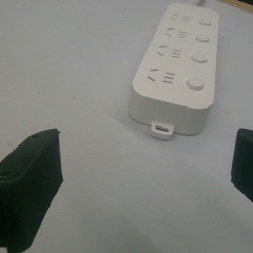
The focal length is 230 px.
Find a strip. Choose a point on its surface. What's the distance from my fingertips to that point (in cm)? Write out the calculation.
Where the fingertips would meet: at (138, 143), depth ≈ 11.2 cm
Strip: at (177, 69), depth ≈ 19.9 cm
Forward = object depth - fingertip depth = 19.9 - 11.2 = 8.7 cm
Right of the fingertips ≈ 4.1 cm
Down from the fingertips ≈ -5.9 cm
Straight-line distance = sqrt(forward^2 + right^2 + down^2) = sqrt(8.7^2 + 4.1^2 + (-5.9)^2) = 11.3 cm
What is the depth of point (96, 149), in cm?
17.8
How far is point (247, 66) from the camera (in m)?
0.267
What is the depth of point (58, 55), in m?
0.259
